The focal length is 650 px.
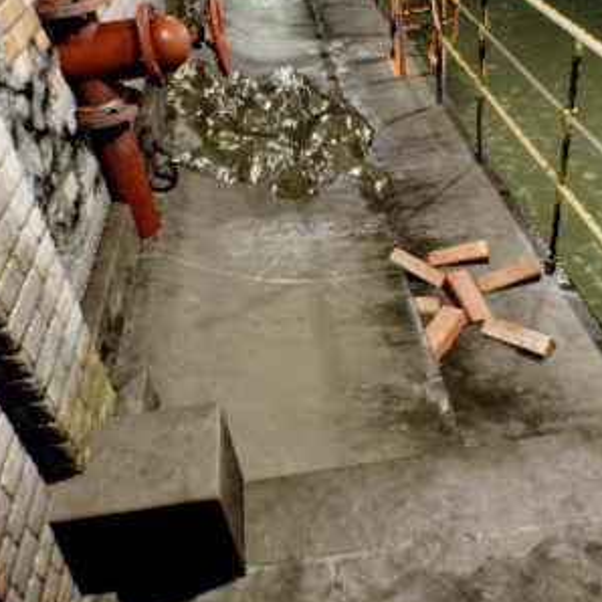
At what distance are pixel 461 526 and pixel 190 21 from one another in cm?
511

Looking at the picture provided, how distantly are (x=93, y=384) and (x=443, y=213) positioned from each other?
2570 mm

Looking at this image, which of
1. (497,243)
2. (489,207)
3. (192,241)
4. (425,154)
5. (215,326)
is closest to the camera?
(215,326)

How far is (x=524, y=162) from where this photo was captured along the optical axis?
1417 cm

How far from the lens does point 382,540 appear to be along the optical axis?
223 centimetres

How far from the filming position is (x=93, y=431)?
7.02 ft

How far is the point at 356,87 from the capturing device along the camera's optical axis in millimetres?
5630

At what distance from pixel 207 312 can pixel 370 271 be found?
3.08 feet

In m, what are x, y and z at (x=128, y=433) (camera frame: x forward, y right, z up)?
(2.11, -0.55, -0.41)

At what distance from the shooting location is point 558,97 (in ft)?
53.8

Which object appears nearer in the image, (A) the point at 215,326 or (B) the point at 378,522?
(B) the point at 378,522

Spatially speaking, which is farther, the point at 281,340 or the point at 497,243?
the point at 497,243

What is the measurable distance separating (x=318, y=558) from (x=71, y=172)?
1820 mm

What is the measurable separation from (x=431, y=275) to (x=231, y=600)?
6.55 feet

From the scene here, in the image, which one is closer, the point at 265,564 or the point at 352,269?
the point at 265,564

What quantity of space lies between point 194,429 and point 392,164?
2991 mm

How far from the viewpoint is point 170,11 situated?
5.79m

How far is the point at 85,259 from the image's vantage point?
2.79 meters

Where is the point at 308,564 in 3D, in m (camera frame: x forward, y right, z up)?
(2.20, 0.02, -0.84)

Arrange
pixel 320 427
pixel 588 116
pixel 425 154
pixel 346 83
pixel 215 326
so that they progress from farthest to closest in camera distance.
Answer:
pixel 588 116 → pixel 346 83 → pixel 425 154 → pixel 215 326 → pixel 320 427

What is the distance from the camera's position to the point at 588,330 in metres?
3.16

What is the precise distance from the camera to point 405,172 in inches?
175

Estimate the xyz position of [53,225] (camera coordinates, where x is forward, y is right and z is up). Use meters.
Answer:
(2.47, -0.96, 0.30)
